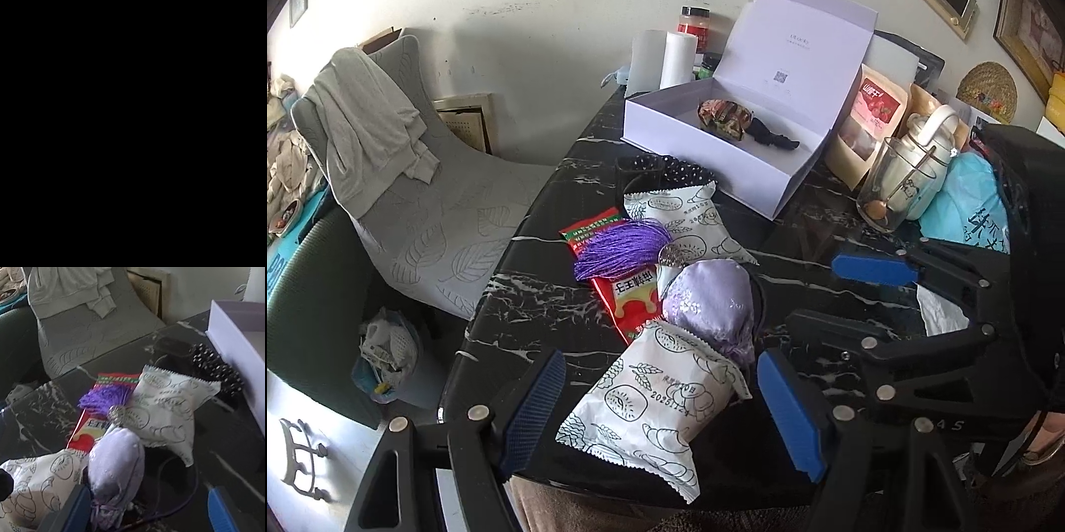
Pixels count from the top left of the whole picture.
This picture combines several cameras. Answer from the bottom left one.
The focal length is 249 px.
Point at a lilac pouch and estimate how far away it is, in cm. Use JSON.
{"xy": [116, 464], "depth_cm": 17.0}
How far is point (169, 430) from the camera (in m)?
0.199
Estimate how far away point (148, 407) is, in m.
0.211
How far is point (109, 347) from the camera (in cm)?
82.3
